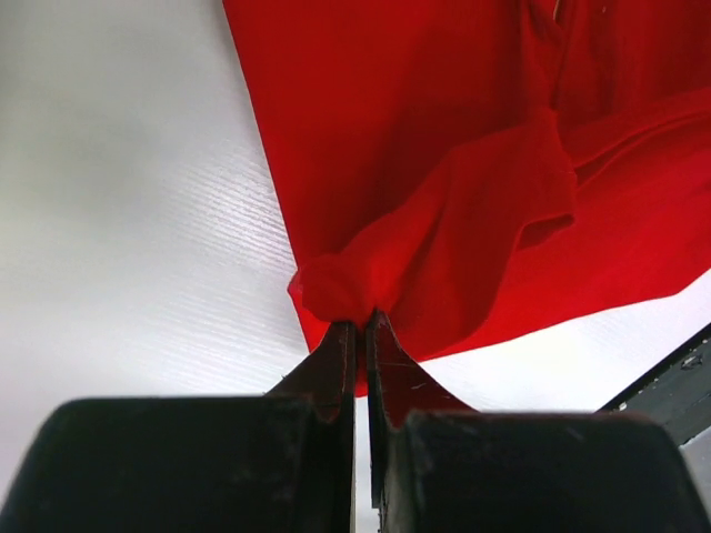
How far apart, point to point, are point (652, 315) and point (361, 58)?
A: 1.15 m
B: 0.45 m
C: 0.72 m
D: 0.28 m
-> D
How far does point (170, 318) lie from the point of view of this shot?
A: 0.43 m
B: 0.07 m
C: 0.24 m
D: 0.13 m
-> C
What's the camera depth reading for point (273, 71)?
A: 0.04 m
B: 0.35 m
C: 0.08 m
D: 0.17 m
-> D
how far away is point (387, 209) from the camera in this shot
A: 0.80 m
B: 0.21 m
C: 0.51 m
D: 0.32 m
-> B
How far does the camera sit from point (652, 315)?
A: 0.21 m
B: 0.46 m
C: 0.68 m
D: 0.31 m
-> D
